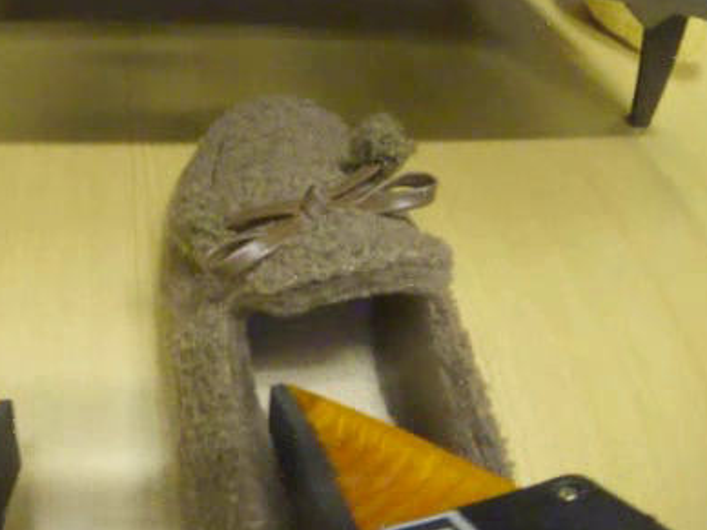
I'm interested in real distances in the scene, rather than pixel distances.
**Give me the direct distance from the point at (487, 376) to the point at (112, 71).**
0.248 metres

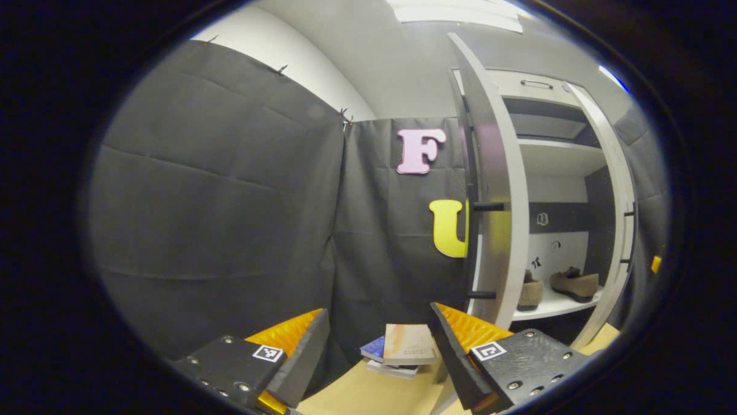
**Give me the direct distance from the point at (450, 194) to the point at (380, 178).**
0.414 metres

